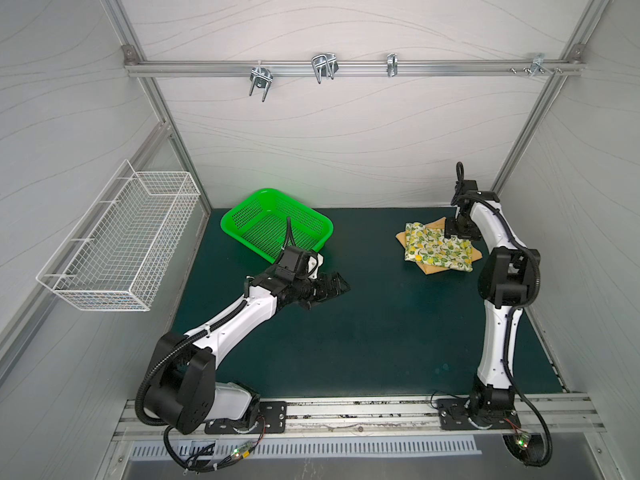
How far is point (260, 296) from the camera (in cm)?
57.7
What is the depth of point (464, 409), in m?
0.759
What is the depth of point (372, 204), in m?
1.251
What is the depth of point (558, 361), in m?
0.900
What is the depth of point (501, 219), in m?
0.704
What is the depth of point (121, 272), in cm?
66.8
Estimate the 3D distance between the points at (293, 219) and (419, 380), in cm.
72.0
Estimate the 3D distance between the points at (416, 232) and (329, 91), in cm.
56.8
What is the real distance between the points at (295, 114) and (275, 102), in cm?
7.3
